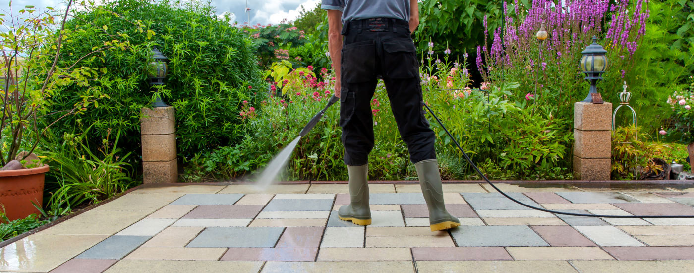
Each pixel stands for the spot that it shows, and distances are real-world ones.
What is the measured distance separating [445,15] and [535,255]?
19.4ft

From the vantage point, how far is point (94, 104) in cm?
342

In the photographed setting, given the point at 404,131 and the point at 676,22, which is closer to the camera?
the point at 404,131

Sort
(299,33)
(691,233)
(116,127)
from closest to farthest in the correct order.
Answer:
(691,233), (116,127), (299,33)

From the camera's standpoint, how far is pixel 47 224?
2727 mm

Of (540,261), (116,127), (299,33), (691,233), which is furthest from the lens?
(299,33)

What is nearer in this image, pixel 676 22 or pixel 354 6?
pixel 354 6

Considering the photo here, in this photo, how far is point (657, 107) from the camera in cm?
503

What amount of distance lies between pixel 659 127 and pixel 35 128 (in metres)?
6.23

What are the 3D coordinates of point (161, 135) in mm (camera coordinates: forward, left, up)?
(3857, 1529, 10)

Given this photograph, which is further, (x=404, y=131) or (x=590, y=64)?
(x=590, y=64)

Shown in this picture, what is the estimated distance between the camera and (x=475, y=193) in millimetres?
3369

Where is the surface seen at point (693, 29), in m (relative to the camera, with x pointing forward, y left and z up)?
(6.03, -4.46, 1.38)

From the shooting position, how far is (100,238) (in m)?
2.46

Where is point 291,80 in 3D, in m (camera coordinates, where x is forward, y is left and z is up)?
(4.70, 0.56, 0.56)

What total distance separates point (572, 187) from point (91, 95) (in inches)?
147

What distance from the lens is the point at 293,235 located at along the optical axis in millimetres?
2475

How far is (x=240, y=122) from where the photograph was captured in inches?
166

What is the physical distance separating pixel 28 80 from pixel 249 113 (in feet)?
5.63

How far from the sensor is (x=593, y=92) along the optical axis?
391 centimetres

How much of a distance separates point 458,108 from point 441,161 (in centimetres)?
49

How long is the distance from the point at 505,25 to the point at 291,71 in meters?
2.58

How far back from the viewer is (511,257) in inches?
81.7
